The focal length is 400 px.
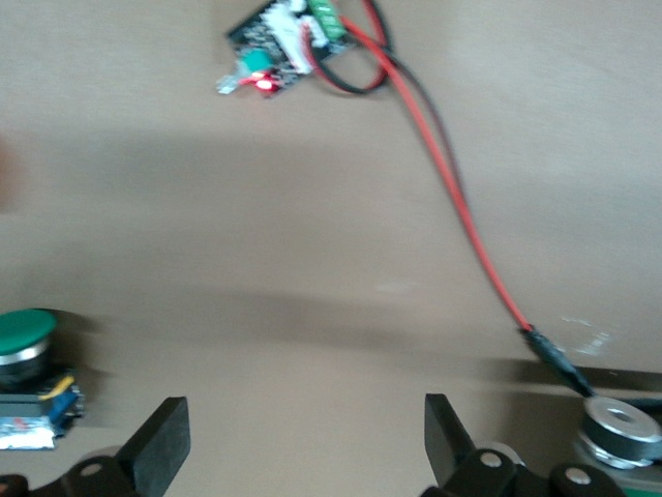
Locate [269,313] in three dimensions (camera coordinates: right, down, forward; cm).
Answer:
(-3.8, 3.5, 23.4)

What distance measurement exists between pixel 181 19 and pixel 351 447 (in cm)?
26.3

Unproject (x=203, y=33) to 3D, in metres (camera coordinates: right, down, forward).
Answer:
(-0.063, -0.106, 0.192)

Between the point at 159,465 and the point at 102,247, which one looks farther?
the point at 102,247

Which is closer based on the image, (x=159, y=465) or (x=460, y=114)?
(x=159, y=465)

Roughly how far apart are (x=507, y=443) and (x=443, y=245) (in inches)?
5.54

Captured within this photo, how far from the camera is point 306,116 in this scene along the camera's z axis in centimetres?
20.2

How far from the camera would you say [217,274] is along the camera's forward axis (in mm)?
228

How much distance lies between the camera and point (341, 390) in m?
0.25

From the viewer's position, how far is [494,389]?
0.24m

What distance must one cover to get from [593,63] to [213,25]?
18.3 cm

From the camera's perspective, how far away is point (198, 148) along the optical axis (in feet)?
0.68

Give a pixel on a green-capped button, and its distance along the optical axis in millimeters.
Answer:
(30, 376), 226 millimeters

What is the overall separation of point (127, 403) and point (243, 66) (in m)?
0.22

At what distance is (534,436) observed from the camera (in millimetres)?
252

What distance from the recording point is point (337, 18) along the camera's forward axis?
0.18 m

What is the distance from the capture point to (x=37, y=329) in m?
0.22

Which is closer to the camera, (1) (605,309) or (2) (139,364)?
(1) (605,309)
